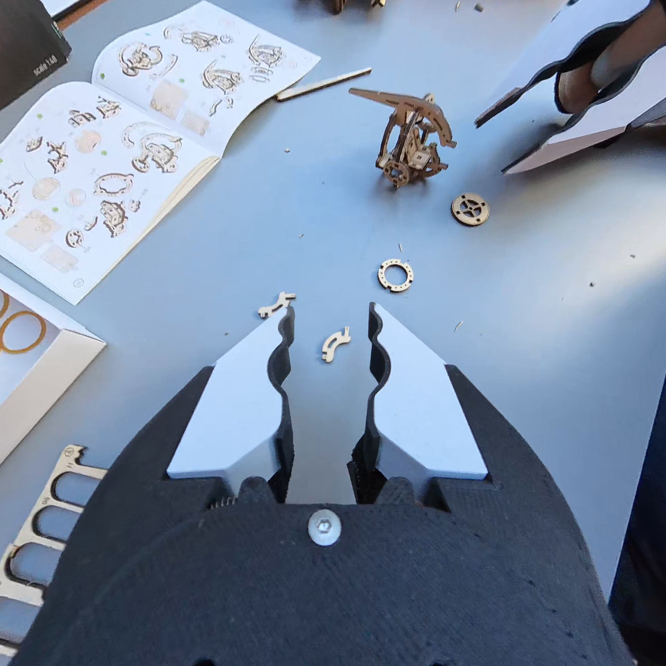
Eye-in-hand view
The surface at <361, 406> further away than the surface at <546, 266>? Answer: No.
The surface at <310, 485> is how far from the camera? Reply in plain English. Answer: The estimated depth of the surface at <310, 485> from the camera is 16.4 cm.
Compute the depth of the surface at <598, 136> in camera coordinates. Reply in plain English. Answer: From where the picture was taken, the surface at <598, 136> is about 17.3 cm away.
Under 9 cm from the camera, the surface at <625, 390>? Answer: No.
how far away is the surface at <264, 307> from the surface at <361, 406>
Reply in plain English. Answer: The segment joining the surface at <361, 406> and the surface at <264, 307> has a length of 9.2 cm.
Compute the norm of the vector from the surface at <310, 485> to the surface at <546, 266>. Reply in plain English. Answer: Taking depth into account, the surface at <310, 485> and the surface at <546, 266> are 23.2 cm apart.
